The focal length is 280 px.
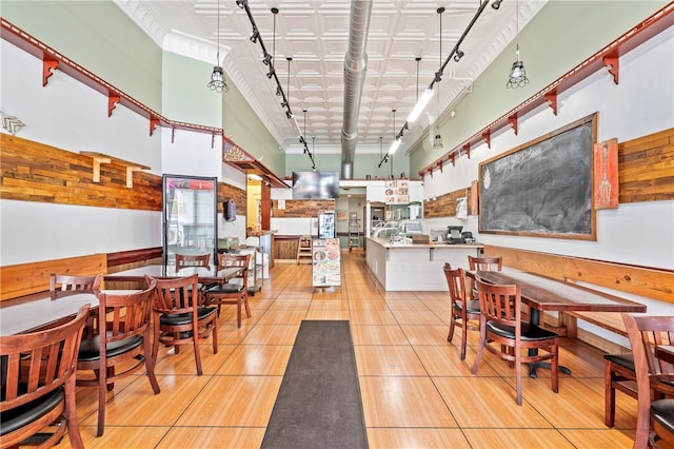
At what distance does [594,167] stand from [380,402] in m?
3.51

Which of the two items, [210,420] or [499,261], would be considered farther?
[499,261]

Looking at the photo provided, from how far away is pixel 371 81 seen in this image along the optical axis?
24.0ft

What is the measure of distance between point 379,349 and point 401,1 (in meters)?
5.34

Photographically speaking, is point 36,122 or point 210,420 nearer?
point 210,420

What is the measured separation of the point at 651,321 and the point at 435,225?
7524 millimetres

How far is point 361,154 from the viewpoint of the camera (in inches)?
527

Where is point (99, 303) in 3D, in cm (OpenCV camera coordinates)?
(-170, 56, 202)

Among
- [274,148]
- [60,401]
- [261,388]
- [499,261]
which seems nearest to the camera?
[60,401]

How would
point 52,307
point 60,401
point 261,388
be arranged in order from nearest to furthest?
1. point 60,401
2. point 52,307
3. point 261,388

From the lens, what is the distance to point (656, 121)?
8.57 feet

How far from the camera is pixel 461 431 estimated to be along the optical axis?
2.06 meters

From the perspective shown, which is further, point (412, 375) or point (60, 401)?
point (412, 375)

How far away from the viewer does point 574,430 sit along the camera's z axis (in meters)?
2.07

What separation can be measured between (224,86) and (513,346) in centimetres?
510

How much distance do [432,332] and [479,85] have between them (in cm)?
550

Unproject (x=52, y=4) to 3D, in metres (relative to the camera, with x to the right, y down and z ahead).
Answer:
(-3.17, -2.44, 3.14)

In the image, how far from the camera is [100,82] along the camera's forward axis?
141 inches

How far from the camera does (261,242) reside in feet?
26.0

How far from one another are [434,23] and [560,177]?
3541mm

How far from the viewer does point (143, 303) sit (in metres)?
2.25

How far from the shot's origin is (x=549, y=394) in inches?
98.7

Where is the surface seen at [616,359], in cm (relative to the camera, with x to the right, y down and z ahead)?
(206, 100, 208)
